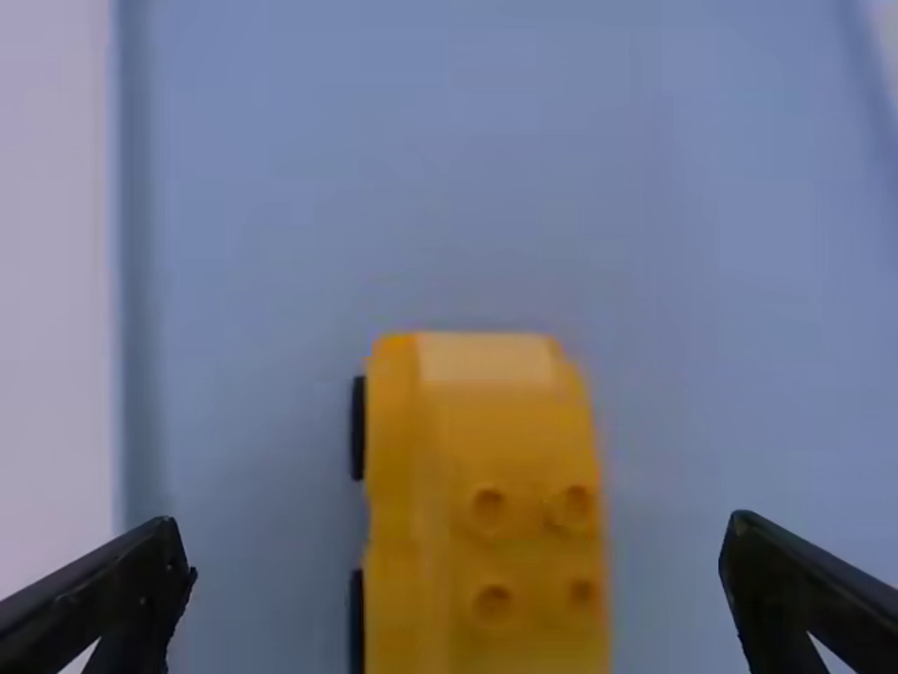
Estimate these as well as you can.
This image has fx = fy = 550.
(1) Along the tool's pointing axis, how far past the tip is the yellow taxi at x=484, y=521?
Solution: 0.017m.
